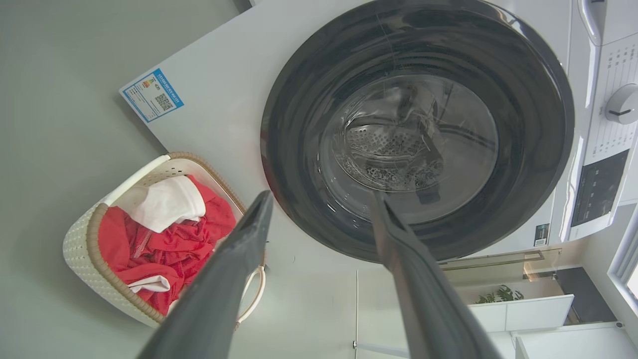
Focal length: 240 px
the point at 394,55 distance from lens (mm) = 330
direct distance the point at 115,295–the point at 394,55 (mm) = 500
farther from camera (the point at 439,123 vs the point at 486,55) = point at 439,123
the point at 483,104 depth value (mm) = 345
